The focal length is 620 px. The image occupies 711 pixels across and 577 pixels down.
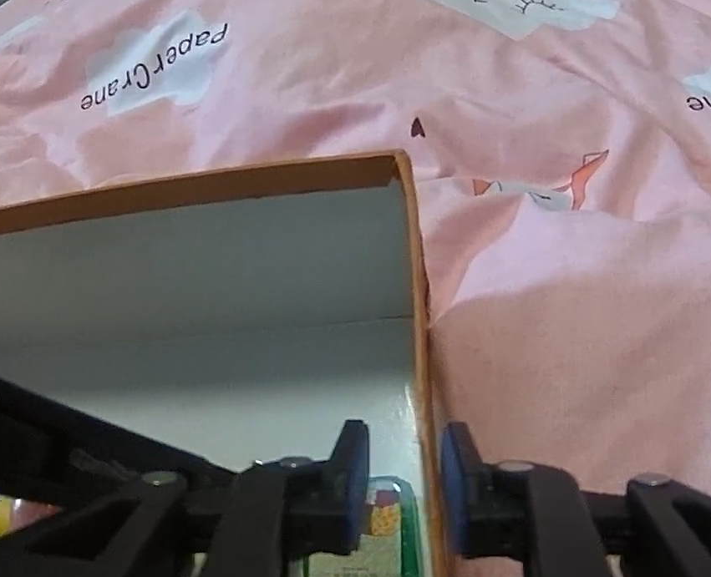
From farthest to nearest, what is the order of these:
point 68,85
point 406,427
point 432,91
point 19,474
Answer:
point 68,85
point 432,91
point 406,427
point 19,474

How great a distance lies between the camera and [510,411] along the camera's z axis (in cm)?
23.8

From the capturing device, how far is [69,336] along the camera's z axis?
0.335 m

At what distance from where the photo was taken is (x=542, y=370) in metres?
0.243

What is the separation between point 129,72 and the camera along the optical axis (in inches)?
21.17

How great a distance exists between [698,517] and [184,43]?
1.797 ft

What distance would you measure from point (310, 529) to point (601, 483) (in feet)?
0.491

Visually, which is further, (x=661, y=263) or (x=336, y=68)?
(x=336, y=68)

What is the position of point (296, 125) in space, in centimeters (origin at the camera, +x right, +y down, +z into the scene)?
(-4.3, -11.5, 43.6)

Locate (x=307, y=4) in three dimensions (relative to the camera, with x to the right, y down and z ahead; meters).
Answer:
(-0.043, -0.234, 0.482)

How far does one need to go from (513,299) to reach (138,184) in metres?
0.167

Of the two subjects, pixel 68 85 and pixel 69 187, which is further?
pixel 68 85

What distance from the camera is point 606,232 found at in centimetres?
27.4

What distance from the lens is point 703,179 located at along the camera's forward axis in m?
0.369

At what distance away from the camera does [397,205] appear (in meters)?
0.250

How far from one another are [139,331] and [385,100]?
22.9 cm

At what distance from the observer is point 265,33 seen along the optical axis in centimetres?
47.6

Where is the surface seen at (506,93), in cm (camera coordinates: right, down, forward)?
(11.1, -14.6, 44.3)

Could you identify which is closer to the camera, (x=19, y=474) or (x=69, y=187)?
(x=19, y=474)

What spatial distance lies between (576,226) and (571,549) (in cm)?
23.8

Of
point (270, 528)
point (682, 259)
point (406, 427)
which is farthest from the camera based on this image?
point (406, 427)

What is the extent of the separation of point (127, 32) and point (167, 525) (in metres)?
0.577

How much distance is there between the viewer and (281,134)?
1.443ft
